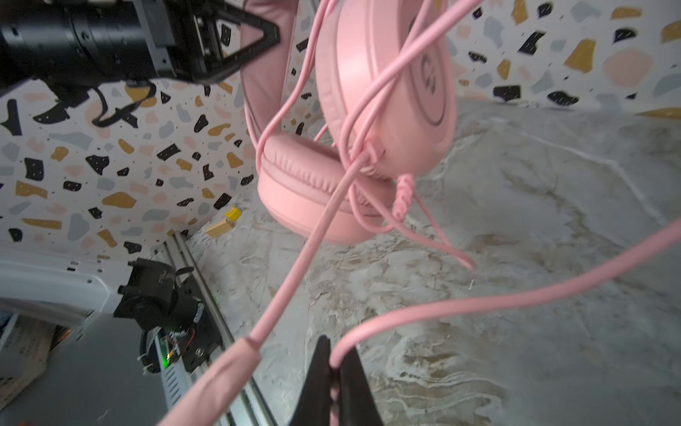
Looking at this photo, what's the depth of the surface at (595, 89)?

44.2 cm

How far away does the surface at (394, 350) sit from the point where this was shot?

32.6 cm

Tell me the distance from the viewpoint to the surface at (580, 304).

28.5 cm

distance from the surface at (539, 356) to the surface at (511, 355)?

2.7 cm

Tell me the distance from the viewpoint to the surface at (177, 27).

19.1 cm

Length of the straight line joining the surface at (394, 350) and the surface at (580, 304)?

22.7 cm

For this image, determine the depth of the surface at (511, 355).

28.0 cm

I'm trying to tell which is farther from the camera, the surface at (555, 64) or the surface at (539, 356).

The surface at (555, 64)

